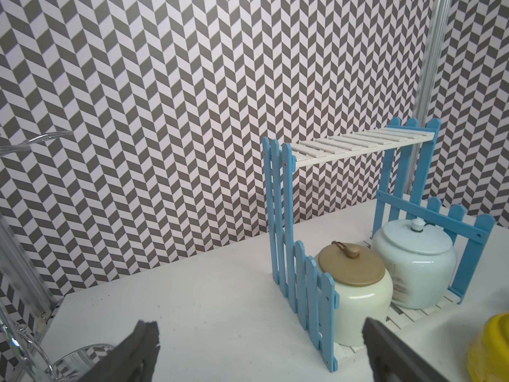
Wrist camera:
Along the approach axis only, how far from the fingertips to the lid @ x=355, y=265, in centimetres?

19.3 centimetres

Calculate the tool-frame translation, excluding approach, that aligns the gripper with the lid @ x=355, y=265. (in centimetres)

Right: 16.7 centimetres, down: 14.3 centimetres

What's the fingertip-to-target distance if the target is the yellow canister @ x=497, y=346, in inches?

13.9 inches

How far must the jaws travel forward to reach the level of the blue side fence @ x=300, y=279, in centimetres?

19.1 centimetres

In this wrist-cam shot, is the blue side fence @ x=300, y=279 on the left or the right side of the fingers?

Right

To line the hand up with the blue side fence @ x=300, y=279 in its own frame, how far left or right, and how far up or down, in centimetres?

Right: 8.3 centimetres, down: 16.7 centimetres

